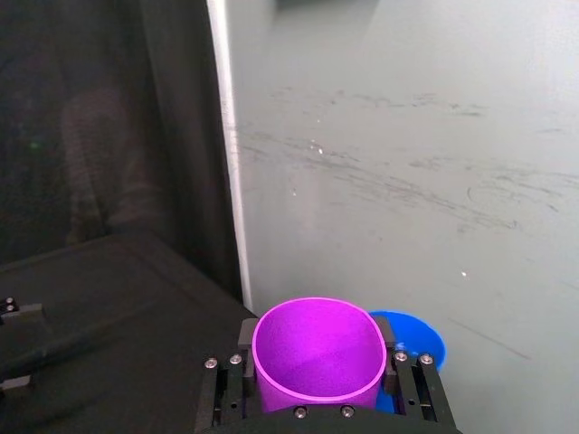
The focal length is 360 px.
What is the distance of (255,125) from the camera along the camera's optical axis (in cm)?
88.1

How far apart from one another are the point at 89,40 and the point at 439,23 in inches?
25.13

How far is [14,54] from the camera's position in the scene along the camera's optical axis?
618 mm

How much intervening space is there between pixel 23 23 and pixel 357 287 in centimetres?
78.9

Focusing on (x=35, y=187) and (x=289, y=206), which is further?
(x=289, y=206)

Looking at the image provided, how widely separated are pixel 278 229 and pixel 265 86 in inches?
13.83

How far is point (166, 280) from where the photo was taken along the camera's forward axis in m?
0.625

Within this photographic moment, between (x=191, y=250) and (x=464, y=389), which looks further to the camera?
(x=191, y=250)

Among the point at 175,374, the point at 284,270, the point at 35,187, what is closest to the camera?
the point at 175,374

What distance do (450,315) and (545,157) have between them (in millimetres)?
286

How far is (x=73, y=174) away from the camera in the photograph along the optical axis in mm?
734

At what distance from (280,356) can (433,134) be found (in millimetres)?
463

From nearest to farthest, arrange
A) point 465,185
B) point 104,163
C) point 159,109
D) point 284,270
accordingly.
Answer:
1. point 465,185
2. point 104,163
3. point 159,109
4. point 284,270

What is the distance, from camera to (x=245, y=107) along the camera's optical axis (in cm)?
89.6

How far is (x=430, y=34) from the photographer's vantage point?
0.490 m

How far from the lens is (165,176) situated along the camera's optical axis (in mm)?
885

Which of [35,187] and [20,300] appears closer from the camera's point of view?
[20,300]

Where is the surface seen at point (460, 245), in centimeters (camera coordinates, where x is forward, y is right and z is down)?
(53.9, 26.0, 4.2)

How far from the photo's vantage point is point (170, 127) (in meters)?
0.861

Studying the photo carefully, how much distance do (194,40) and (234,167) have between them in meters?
0.334

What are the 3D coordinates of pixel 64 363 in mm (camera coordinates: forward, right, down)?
(447, -284, 186)

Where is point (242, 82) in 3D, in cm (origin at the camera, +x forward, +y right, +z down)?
(87.4, -11.3, -33.2)

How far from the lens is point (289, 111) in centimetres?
76.5
